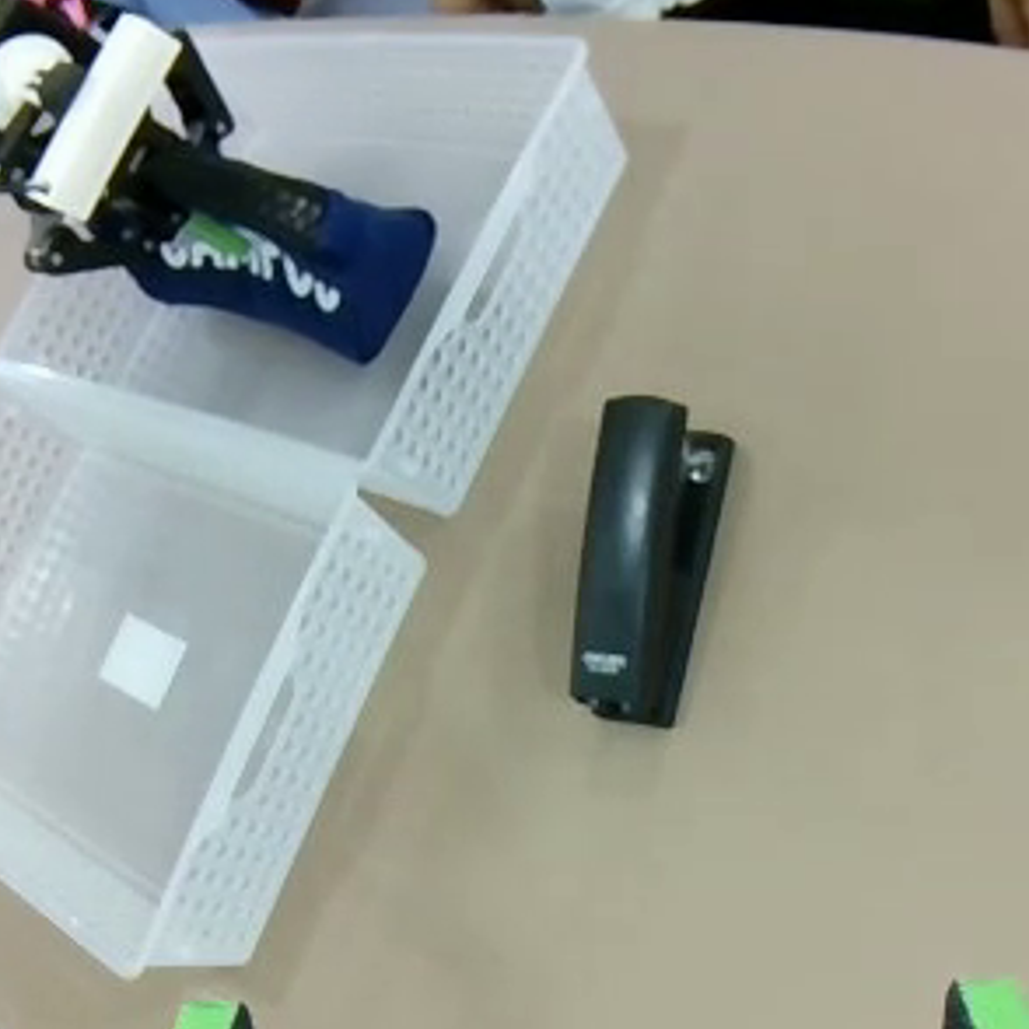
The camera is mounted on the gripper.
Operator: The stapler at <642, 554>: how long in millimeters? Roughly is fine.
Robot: roughly 116 millimetres
